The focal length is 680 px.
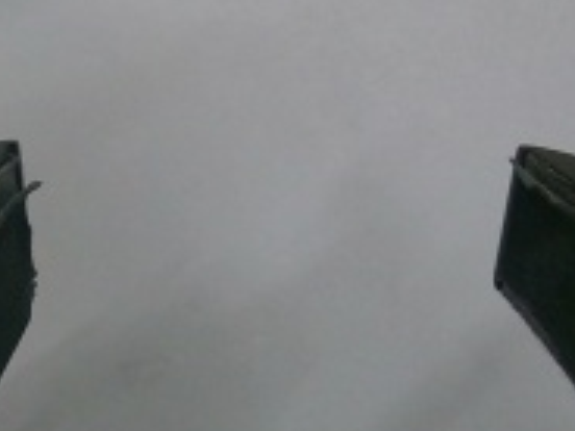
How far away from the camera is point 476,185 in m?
0.156

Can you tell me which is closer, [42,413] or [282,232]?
[42,413]

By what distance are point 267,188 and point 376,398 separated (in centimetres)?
4.9

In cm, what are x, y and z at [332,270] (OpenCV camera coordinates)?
(0.9, 1.1, 14.1)

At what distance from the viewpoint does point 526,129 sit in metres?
0.166

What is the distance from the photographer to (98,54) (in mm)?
159

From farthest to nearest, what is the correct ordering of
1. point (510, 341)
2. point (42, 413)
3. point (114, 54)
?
point (114, 54), point (510, 341), point (42, 413)

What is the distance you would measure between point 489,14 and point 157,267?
0.367ft

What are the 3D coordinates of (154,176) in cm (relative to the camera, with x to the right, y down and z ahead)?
(-2.9, -0.9, 14.5)

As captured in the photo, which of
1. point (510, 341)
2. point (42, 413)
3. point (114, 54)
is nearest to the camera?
point (42, 413)

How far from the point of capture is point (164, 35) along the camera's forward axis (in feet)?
0.540

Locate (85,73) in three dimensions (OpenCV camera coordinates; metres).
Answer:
(-0.048, -0.034, 0.156)

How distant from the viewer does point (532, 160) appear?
0.098 meters

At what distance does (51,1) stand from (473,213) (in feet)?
0.374

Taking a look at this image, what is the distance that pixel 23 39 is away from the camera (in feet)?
0.520

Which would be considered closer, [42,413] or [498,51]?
[42,413]

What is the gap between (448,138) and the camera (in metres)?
0.162

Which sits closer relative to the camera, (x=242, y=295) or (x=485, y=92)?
(x=242, y=295)

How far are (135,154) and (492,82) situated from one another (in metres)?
0.089

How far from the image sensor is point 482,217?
15.2cm

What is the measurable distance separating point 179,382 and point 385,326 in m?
0.042

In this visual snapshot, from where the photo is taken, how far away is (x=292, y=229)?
0.472 feet

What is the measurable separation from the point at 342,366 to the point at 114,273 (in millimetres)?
48
